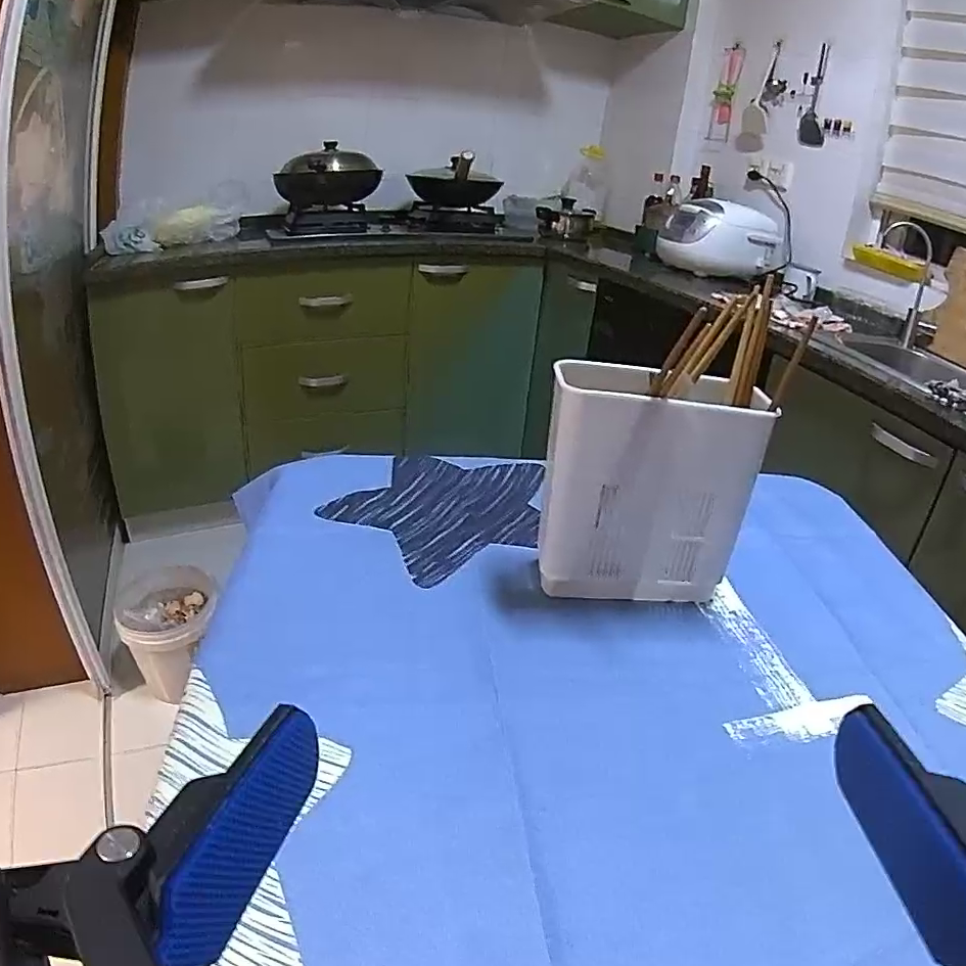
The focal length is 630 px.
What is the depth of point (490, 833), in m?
0.282
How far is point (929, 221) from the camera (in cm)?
128.4
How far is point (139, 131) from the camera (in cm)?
127.1
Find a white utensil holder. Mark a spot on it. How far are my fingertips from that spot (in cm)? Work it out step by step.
Where the fingertips would meet: at (574, 702), depth ≈ 13.1 cm
White utensil holder: at (646, 489), depth ≈ 40.4 cm
Forward = object depth - fingertip depth = 40.4 - 13.1 = 27.3 cm
Right of the fingertips ≈ 4.6 cm
Down from the fingertips ≈ -6.7 cm
Distance = √(forward² + right² + down²) = √(27.3² + 4.6² + (-6.7)²) = 28.5 cm
